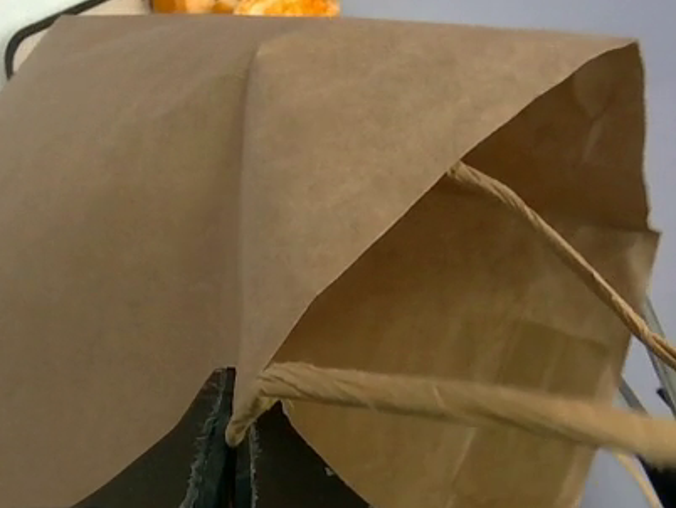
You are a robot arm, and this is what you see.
Out of pixel <167, 310> and pixel <614, 488>, the one further from the camera is pixel <614, 488>.
The distance from the camera to pixel <281, 74> exceeds that to pixel <332, 266> by 5 centimetres.
Taking depth into account, pixel <614, 488> and pixel <281, 74> are 84 centimetres apart.
The z-distance from the camera to pixel <184, 392> is 17 centimetres.
The vector from pixel <167, 310> to pixel <663, 167> has a length of 89 centimetres.
Comparing pixel <537, 507> with pixel <663, 167>, the object at greater depth is pixel <663, 167>.
The direct distance between pixel <537, 507> and pixel <332, 266> works out to 17 centimetres.
